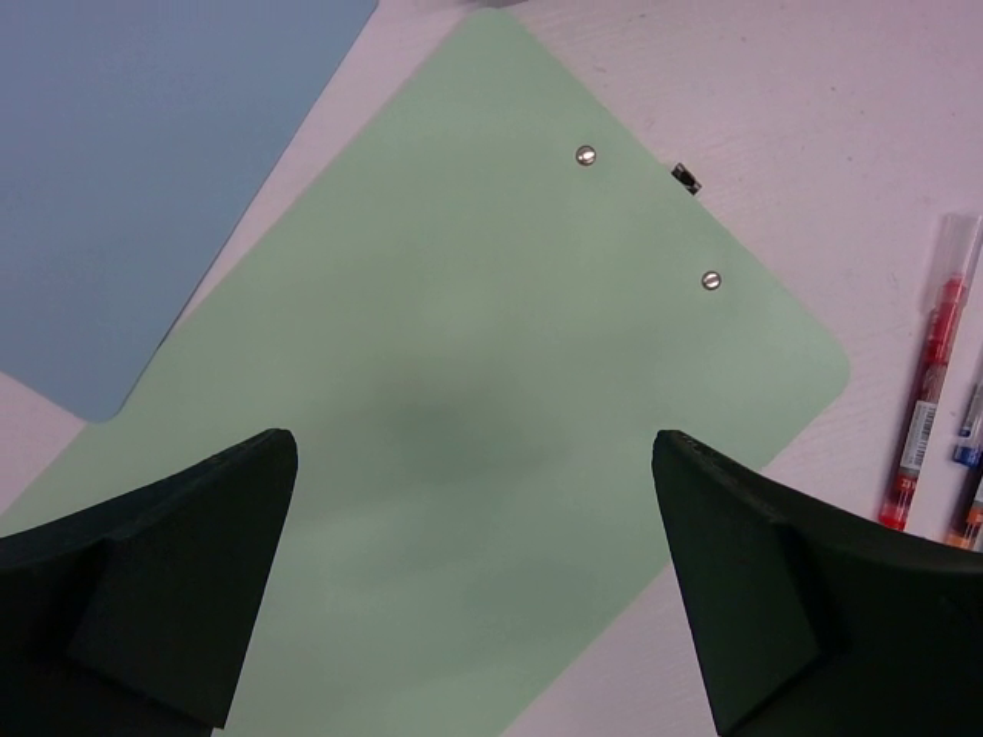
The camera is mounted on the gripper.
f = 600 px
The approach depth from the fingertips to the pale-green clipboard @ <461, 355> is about 8.4 cm.
